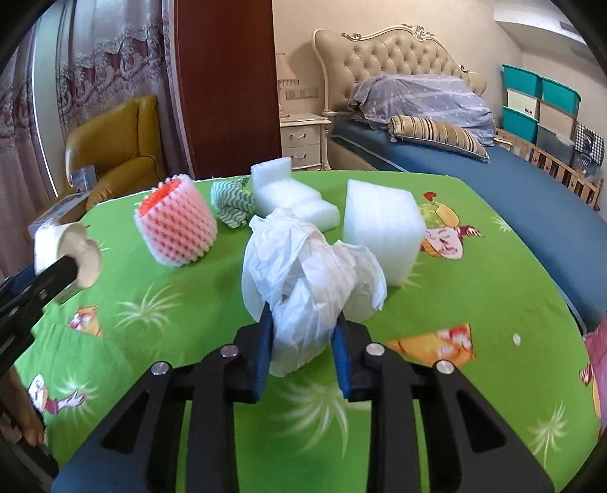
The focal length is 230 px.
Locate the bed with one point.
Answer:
[512,182]

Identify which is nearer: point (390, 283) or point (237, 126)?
point (390, 283)

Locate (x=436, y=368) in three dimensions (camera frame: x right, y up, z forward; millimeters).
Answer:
(44, -39, 62)

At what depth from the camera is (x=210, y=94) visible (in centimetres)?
48.3

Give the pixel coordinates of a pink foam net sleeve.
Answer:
[176,228]

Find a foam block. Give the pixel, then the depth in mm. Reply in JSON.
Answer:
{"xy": [383, 235], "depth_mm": 148}

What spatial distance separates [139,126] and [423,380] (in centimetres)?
163.2

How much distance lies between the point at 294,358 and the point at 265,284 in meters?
0.036

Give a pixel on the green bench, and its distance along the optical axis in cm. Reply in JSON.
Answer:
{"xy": [493, 288], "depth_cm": 16.8}

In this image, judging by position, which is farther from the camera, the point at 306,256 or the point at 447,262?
the point at 447,262

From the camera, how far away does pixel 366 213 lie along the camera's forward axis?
155 mm

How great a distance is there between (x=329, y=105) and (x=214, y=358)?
1899 mm

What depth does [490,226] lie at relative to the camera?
0.801 ft

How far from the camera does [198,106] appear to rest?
493 mm

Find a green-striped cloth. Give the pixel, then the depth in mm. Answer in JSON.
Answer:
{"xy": [231, 205], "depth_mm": 257}

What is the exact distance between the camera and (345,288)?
10.1 centimetres

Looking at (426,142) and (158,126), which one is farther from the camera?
(158,126)

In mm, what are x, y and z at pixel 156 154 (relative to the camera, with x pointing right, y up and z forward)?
(-948, 614, 1199)

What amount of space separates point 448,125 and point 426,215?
3.611 feet

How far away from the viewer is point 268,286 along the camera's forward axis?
10.5 centimetres

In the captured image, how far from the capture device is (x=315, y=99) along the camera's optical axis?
156.0cm

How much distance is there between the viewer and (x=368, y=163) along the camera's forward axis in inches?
49.66
